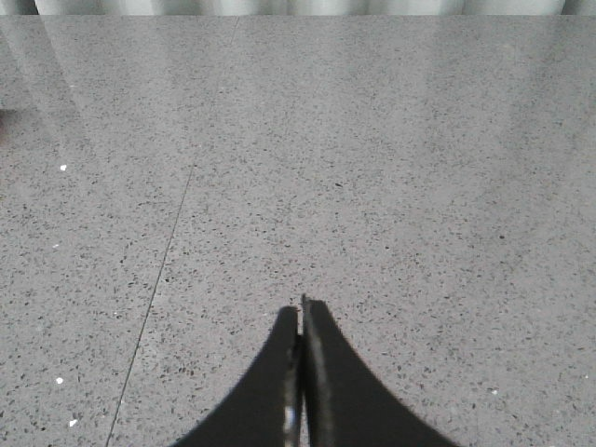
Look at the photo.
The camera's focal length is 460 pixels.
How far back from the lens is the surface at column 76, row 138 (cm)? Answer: 42.4 centimetres
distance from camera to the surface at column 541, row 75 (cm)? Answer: 50.7 centimetres
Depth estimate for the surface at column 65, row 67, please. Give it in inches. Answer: 20.8 inches
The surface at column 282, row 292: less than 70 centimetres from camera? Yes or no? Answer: yes
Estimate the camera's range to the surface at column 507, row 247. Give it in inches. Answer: 12.7 inches
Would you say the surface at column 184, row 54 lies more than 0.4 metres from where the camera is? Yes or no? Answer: yes
